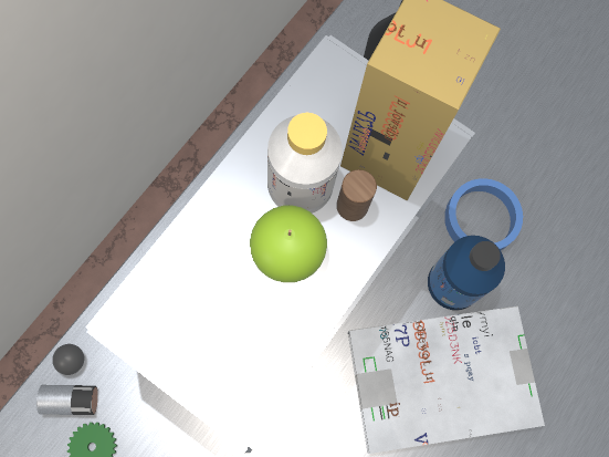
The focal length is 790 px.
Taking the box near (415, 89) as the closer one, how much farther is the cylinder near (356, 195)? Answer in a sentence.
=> It's 12.6 cm farther away.
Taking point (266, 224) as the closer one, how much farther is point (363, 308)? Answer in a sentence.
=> It's 31.5 cm farther away.
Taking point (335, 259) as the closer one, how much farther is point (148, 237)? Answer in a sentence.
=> It's 27.5 cm farther away.
